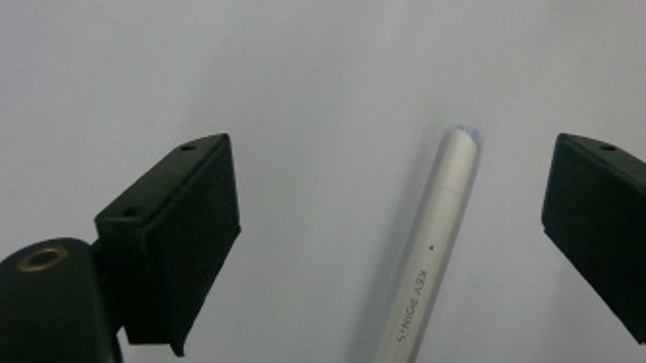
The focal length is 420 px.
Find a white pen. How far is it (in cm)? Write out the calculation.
Location: (440, 215)
Endpoints: (405, 265), (442, 276)
Span in the image = √((442 - 405)² + (276 - 265)²) = 39 px
Actual span ≈ 1.6 cm
Distance = focal length × actual span / span in the image = 420 × 1.6 / 39 = 17.2 cm
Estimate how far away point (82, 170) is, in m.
0.20
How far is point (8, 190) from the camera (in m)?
0.21
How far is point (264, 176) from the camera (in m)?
0.19
